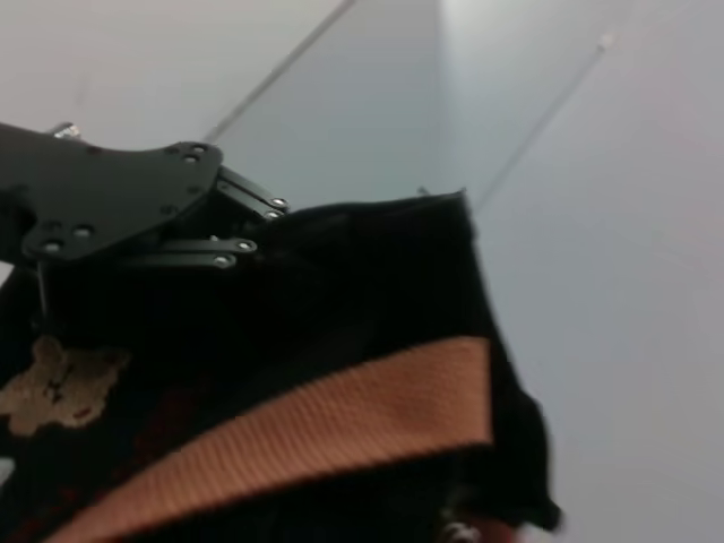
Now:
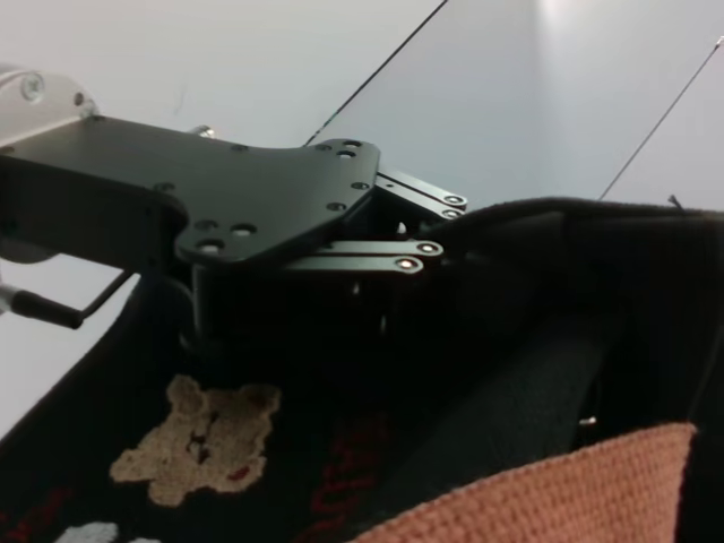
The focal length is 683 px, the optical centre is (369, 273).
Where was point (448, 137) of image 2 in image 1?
[356, 130]
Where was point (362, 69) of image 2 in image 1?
[273, 61]
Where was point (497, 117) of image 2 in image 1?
[401, 111]
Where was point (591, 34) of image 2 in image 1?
[489, 34]
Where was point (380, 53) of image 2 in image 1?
[291, 45]
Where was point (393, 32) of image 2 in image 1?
[303, 25]
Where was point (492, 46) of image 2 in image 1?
[398, 43]
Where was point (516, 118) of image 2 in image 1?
[419, 113]
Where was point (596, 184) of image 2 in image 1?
[489, 178]
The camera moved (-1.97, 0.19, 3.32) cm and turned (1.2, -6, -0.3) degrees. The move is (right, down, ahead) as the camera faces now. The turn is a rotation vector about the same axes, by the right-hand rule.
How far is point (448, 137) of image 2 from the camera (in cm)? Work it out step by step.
Same point in image 1: (356, 130)
Lens distortion: small
With the camera's turn undone = (356, 130) rotated by (-1.2, 6, 0.3) degrees = (428, 145)
Disparity in x = 428 - 448 = -20 px
Pixels from centre = 428 - 369 = 59 px
Depth = (focal length * move right - pixels from centre * move ahead) / disparity = (683 * (-1.97) - 59 * 3.32) / (-20) = (-1345.51 - 195.88) / (-20) = -1541.39 / (-20) = 77.1 cm
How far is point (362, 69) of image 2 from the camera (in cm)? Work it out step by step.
Same point in image 1: (273, 61)
Lens distortion: small
With the camera's turn undone = (273, 61) rotated by (-1.2, 6, 0.3) degrees = (347, 78)
Disparity in x = 347 - 362 = -15 px
Pixels from centre = 347 - 369 = -22 px
Depth = (focal length * move right - pixels from centre * move ahead) / disparity = (683 * (-1.97) - (-22) * 3.32) / (-15) = (-1345.51 - (-73.04)) / (-15) = -1272.47 / (-15) = 84.8 cm
